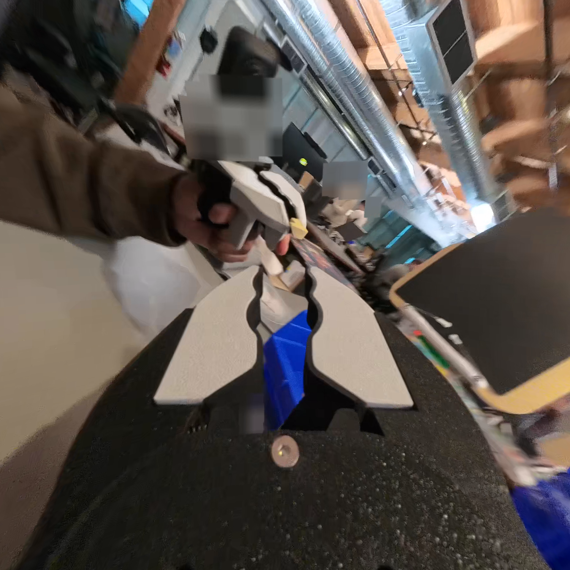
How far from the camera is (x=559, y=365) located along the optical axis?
1.371ft

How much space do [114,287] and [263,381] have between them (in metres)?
0.21

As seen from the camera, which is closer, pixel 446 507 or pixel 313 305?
pixel 446 507

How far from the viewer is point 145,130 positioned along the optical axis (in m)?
0.49

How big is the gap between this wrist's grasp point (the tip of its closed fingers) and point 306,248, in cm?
58.5

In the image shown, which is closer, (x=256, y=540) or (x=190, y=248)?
(x=256, y=540)

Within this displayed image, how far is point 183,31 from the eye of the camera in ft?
13.59

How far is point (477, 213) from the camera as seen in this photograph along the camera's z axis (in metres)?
4.06

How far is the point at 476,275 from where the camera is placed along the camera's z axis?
1.804 ft

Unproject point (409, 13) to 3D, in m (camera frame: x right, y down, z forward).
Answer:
(1.066, -2.318, 2.042)

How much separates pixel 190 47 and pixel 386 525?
6.34 metres

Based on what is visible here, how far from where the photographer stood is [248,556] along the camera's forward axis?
3.8 centimetres

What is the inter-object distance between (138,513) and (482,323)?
24.99 inches

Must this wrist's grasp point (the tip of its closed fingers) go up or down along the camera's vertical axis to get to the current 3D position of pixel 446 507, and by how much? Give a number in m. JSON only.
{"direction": "down", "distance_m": 0.049}

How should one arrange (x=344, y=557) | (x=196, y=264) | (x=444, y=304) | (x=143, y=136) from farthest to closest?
1. (x=444, y=304)
2. (x=143, y=136)
3. (x=196, y=264)
4. (x=344, y=557)

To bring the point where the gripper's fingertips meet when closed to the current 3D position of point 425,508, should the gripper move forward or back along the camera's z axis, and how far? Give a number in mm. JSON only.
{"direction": "back", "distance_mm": 102}

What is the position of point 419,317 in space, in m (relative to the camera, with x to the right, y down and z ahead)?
(0.310, 0.076, 0.554)

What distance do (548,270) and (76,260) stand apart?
815mm

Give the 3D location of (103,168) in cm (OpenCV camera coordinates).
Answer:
(-18.7, -12.0, 24.7)

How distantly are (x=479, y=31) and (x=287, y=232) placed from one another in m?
4.29

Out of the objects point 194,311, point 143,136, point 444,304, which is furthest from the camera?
point 444,304

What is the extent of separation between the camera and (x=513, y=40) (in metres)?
2.31

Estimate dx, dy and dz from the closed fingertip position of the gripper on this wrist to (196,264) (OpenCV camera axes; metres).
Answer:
(-0.149, -0.025, 0.261)

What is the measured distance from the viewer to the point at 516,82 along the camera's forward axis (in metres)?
2.79

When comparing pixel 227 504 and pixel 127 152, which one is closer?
pixel 227 504

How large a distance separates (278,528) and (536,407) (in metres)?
0.59

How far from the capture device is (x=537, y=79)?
2589mm
